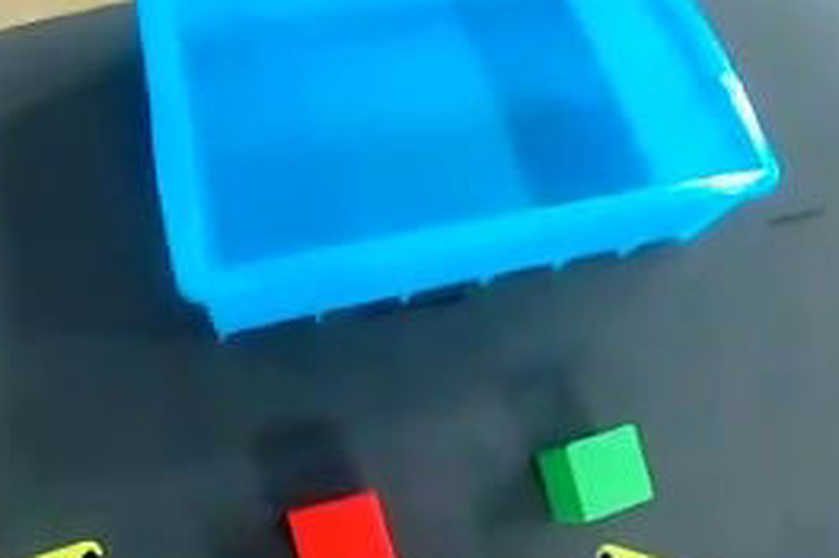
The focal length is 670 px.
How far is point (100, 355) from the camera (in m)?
0.25
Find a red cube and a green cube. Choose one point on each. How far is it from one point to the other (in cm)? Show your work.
Red cube: pixel (339, 537), depth ~ 21.1 cm
Green cube: pixel (594, 473), depth ~ 22.3 cm
Offset across the image ~ 9.2 cm
Depth offset = 22.3 - 21.1 = 1.2 cm
Total distance = sqrt(offset across the image**2 + depth offset**2) = sqrt(9.2**2 + 1.2**2) = 9.3 cm
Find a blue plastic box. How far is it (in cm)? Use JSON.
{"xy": [419, 90], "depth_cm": 29.3}
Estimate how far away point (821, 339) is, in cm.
28.0
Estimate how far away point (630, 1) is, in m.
0.27
